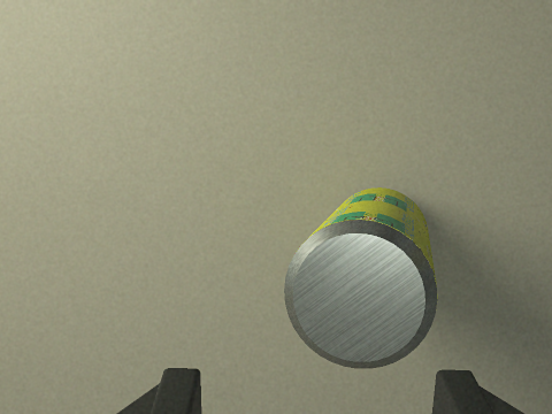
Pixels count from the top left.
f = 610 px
- What distance is the can at pixel (365, 282) from the camera at?
A: 8.1 inches
B: 5.2 inches
- A
- Checking: how far is the surface at (132, 260) from my camera right now?
A: 27.1 inches
B: 7.9 inches
C: 14.6 inches
D: 50.3 inches
- C
- Which of the two, the surface at (198, 308) or the surface at (452, 2), is further from the camera?
A: the surface at (198, 308)
B: the surface at (452, 2)
- A
- How far is the surface at (452, 2) to the can at pixel (365, 282)?
A: 0.9 inches
B: 3.6 inches
C: 1.8 inches
D: 7.1 inches
- D
- Quick sanity check: the surface at (170, 27) more than 7 inches out from the camera?
A: No
B: Yes
- B
- How far does the camera sit from the surface at (96, 158)?
A: 25.3 inches
B: 76.6 inches
C: 14.5 inches
D: 44.0 inches
- C
- Checking: how far is the surface at (208, 156) from my camera right now?
A: 1.6 inches
B: 6.8 inches
C: 13.9 inches
D: 3.3 inches
- C
